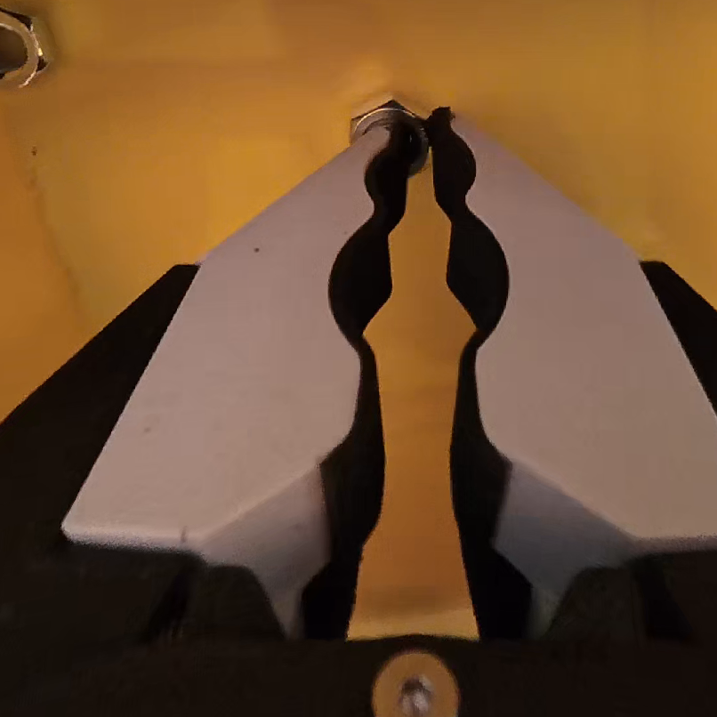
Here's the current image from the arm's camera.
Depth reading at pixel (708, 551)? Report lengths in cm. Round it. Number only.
7
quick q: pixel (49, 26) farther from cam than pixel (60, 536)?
Yep
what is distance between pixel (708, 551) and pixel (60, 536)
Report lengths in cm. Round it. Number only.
6
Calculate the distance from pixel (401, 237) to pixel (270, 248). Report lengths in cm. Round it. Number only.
7
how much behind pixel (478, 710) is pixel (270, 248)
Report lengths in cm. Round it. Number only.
4
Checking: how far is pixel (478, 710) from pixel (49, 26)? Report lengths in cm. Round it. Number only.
15
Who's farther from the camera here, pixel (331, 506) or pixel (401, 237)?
pixel (401, 237)
